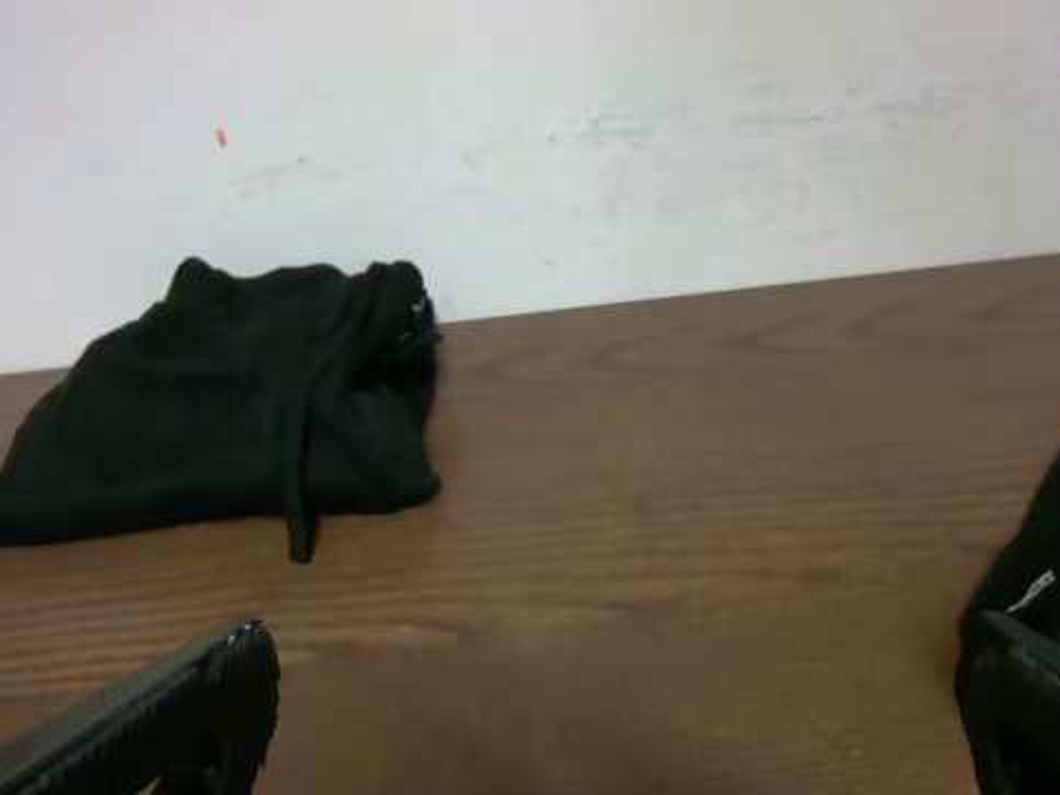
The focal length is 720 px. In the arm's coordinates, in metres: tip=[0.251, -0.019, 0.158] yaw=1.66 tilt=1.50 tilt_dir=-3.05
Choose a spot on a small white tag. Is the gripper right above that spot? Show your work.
Small white tag: pixel (1043, 584)
Going straight down, the gripper lands: below the image
Gap right in the image ≈ 0.187 m
Gap up in the image ≈ 0.167 m
Image right, in the arm's axes = (cos(yaw), sin(yaw)) = (cos(1.66), sin(1.66)) = (-0.089, 0.996)
Image up, in the arm's axes = (-sin(yaw), cos(yaw)) = (-0.996, -0.089)
Move = gap right × image right + gap up × image up = 0.187 × (-0.089, 0.996) + 0.167 × (-0.996, -0.089) = (-0.183, 0.171) m
Target = tip + move = (0.251, -0.019) + (-0.183, 0.171) = (0.068, 0.152) m
Distance to move = √((-0.183)² + 0.171²) = 0.250 m
Lined up (within 0.02 m)? 0.250 ≥ 0.02, so no
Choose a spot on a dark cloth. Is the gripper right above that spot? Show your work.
Dark cloth: pixel (237, 409)
Going straight down, the gripper lands: below the image
Gap right in the image ≈ -0.216 m
Gap up in the image ≈ 0.285 m
Image right, in the arm's axes = (cos(yaw), sin(yaw)) = (cos(1.66), sin(1.66)) = (-0.089, 0.996)
Image up, in the arm's axes = (-sin(yaw), cos(yaw)) = (-0.996, -0.089)
Move = gap right × image right + gap up × image up = -0.216 × (-0.089, 0.996) + 0.285 × (-0.996, -0.089) = (-0.265, -0.241) m
Target = tip + move = (0.251, -0.019) + (-0.265, -0.241) = (-0.014, -0.260) m
Distance to move = √((-0.265)² + (-0.241)²) = 0.358 m
Lined up (within 0.02 m)? 0.358 ≥ 0.02, so no
